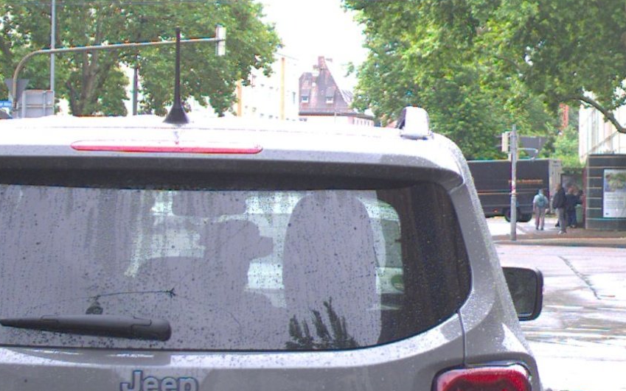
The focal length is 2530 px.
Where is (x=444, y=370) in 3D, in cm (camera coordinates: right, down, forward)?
(26, 35, 502)

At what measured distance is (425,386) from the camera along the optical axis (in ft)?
16.5

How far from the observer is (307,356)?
196 inches

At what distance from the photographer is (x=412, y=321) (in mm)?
5142

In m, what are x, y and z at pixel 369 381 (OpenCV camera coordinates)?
(0.11, 0.36, 4.96)

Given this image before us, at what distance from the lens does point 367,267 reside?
506 centimetres

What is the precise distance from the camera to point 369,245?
506 centimetres

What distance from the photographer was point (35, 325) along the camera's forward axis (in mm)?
4959

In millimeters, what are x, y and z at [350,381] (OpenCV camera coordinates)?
(73, 362, 4947)

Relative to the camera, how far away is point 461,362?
5047 mm

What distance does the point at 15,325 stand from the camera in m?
4.94

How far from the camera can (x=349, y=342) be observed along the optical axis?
196 inches
